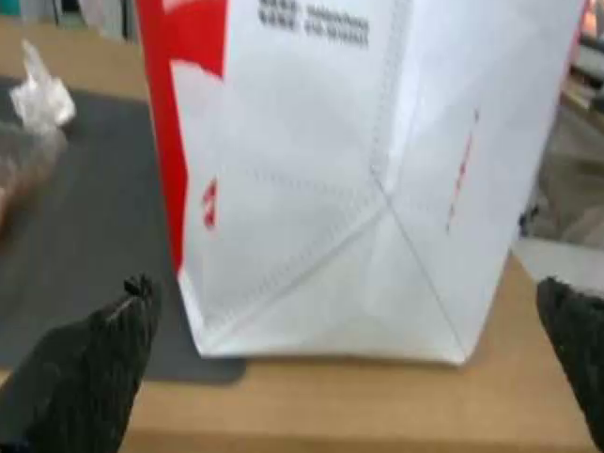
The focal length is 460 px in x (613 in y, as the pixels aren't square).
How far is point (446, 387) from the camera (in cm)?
35.1
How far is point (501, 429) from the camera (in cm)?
33.1
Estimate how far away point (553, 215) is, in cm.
155.7
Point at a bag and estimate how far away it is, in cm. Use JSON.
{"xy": [351, 143], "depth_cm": 26.7}
